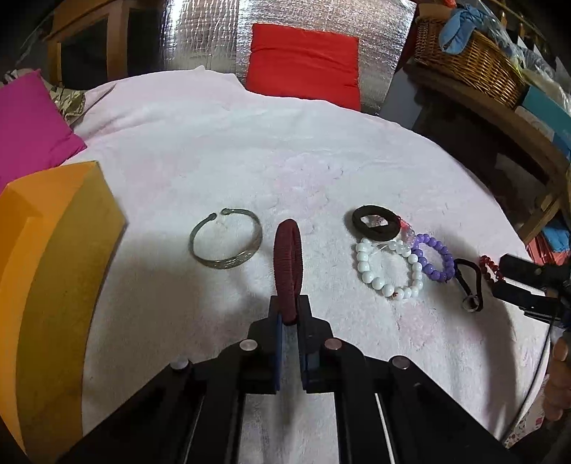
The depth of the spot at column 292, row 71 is 23.2 inches.
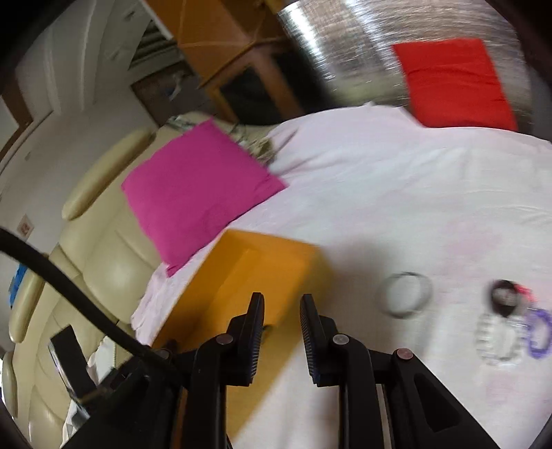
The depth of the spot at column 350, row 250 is 11.4 inches.
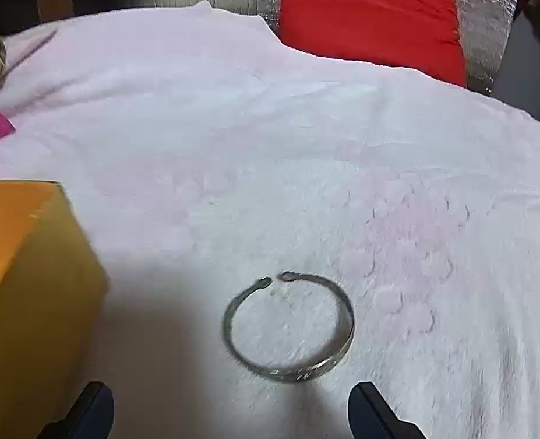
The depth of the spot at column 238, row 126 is 12.0 inches.
